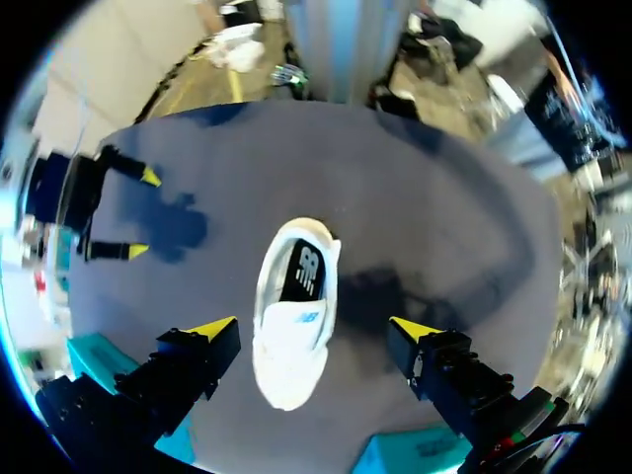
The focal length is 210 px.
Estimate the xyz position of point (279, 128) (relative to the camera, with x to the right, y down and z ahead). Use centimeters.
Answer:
(-6.5, -21.4, 35.1)

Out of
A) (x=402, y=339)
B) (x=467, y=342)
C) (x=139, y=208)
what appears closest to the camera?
(x=467, y=342)

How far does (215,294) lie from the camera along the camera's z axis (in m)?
0.319

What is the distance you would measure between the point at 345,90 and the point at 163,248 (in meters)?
0.723

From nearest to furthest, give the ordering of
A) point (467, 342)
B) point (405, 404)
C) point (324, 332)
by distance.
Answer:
point (467, 342) → point (324, 332) → point (405, 404)

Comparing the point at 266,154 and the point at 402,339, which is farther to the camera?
the point at 266,154

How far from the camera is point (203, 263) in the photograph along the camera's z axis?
1.071ft

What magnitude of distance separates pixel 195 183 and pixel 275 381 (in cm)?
37.0

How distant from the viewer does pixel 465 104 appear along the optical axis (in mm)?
1194

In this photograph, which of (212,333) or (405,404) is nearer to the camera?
(212,333)

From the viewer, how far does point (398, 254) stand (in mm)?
315

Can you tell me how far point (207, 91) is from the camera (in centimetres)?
129.3

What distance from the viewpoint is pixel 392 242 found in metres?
0.318

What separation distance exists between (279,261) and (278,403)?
8.45 inches

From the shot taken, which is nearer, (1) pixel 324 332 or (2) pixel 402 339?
(2) pixel 402 339

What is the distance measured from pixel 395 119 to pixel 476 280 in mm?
352

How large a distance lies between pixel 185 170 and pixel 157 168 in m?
0.098

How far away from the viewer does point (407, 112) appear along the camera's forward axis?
2.652ft

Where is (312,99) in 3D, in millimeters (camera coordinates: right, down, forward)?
(-8, -587, 717)

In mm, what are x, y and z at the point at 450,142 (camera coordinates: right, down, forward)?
(289, -210, 337)

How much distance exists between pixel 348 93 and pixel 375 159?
0.468 metres

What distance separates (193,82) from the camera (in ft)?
4.381

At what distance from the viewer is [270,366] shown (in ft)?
0.778
